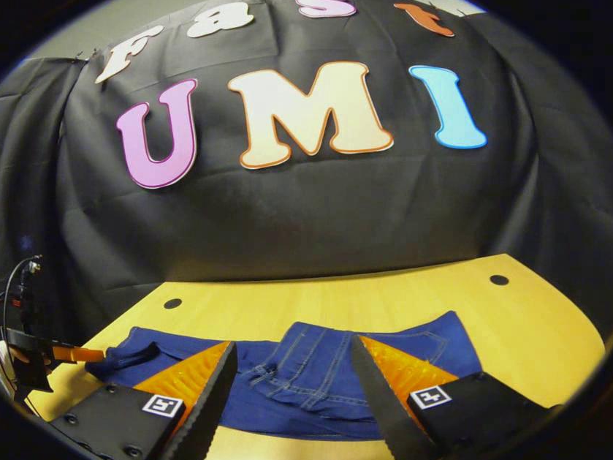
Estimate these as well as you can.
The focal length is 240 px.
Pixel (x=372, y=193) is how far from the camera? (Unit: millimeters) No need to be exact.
534
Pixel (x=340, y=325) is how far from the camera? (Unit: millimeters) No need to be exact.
422
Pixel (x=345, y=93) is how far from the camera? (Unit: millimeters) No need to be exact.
478
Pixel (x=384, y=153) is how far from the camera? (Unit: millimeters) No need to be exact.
504
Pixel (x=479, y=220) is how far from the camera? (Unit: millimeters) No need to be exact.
524
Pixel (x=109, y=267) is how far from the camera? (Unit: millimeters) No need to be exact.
628
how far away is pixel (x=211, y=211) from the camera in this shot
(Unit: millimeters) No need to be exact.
564
